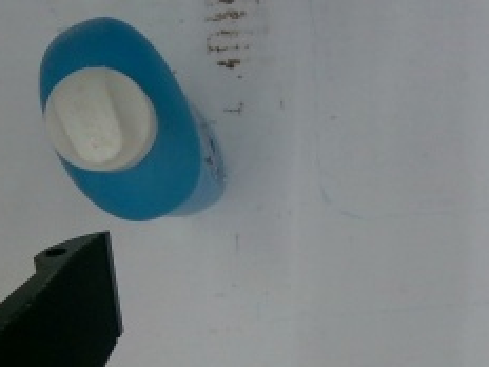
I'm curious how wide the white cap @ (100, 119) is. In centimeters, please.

Close to 3.2 centimeters.

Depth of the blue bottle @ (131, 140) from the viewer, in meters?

About 0.141 meters from the camera.

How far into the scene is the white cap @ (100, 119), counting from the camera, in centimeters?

Its depth is about 13.5 centimeters.

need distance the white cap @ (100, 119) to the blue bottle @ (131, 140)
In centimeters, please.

About 1.1 centimeters.

